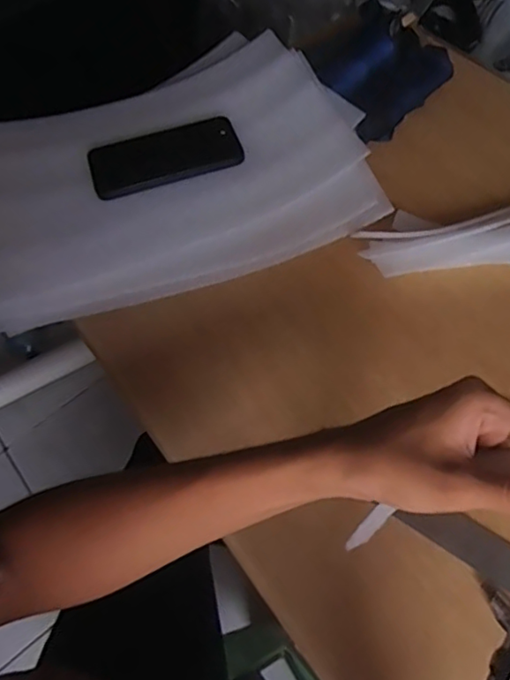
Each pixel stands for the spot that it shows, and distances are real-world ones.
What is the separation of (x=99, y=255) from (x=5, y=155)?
0.18 m

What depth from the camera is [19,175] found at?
62.3 cm

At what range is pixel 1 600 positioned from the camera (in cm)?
35.6

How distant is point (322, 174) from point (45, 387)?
3.396ft

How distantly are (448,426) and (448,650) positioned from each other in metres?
0.20

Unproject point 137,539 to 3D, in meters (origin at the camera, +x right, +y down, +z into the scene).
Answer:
(-0.067, 0.117, 0.357)

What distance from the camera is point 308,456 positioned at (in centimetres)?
31.1

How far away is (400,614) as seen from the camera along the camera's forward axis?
1.355ft

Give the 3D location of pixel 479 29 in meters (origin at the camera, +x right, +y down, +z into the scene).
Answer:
(0.496, -0.685, 1.201)

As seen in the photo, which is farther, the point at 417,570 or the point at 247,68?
the point at 247,68

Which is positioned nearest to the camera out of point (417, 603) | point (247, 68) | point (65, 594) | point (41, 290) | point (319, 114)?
point (65, 594)

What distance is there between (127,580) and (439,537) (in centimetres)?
22.5

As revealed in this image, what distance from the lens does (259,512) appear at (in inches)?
13.43

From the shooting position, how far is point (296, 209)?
0.57 m

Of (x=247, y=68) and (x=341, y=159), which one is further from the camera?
(x=247, y=68)

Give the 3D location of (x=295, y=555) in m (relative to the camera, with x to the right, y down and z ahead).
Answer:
(0.032, 0.161, 0.441)

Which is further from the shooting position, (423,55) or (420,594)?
(423,55)

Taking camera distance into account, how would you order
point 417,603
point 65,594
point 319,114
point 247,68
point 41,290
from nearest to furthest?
point 65,594
point 417,603
point 41,290
point 319,114
point 247,68

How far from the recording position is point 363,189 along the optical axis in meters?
0.54

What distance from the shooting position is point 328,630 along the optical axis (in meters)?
0.42

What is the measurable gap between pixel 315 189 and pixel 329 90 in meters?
0.14

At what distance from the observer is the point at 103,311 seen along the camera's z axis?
1.793ft

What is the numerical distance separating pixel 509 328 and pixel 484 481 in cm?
26.3
